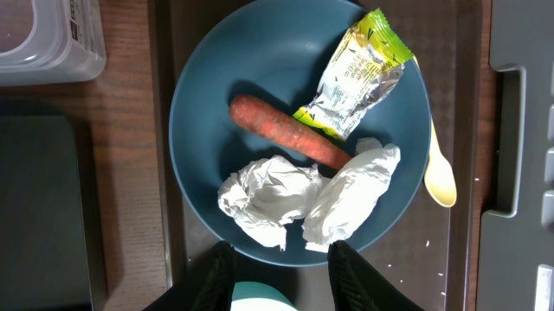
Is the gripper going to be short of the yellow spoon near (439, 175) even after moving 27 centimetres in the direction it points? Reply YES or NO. NO
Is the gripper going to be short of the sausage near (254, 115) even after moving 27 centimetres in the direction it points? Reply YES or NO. NO
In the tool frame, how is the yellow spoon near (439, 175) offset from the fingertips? Shift 16.2 centimetres right, 7.0 centimetres down and 17.5 centimetres forward.
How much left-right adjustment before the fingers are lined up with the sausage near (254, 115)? 1.8 centimetres left, roughly.
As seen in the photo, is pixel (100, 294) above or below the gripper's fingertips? In the photo, pixel (100, 294) is below the gripper's fingertips.
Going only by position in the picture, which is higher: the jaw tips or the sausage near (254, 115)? The sausage near (254, 115) is higher in the picture.
